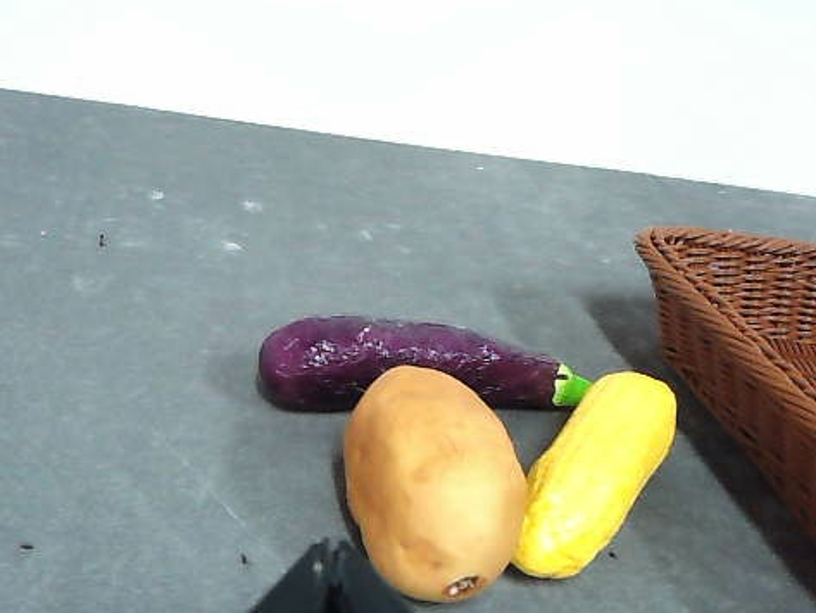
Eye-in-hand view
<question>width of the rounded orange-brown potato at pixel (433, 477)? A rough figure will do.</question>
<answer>6 cm</answer>
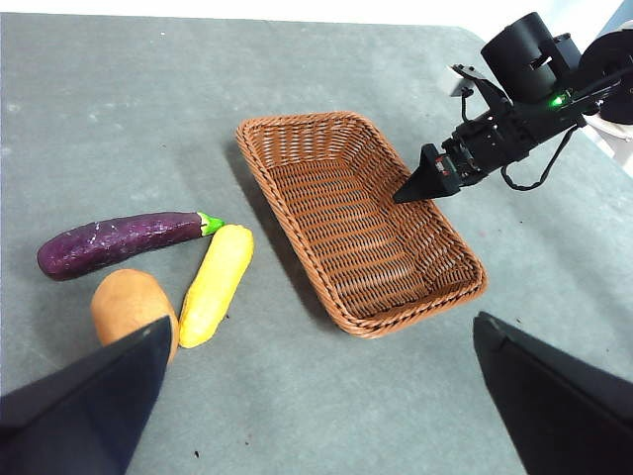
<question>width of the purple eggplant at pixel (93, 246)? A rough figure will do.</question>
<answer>4 cm</answer>
